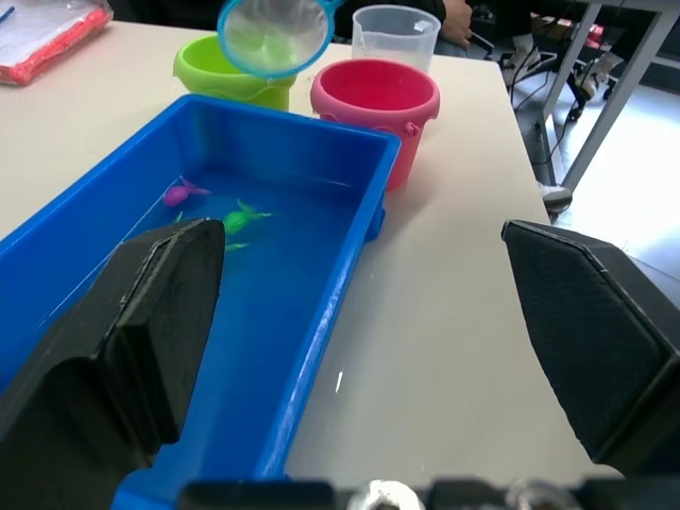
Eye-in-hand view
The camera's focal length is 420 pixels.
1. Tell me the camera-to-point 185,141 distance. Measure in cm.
32.9
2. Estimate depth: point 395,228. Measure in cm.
33.4
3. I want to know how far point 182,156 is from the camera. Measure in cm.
33.1
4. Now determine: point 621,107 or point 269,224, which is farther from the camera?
point 621,107
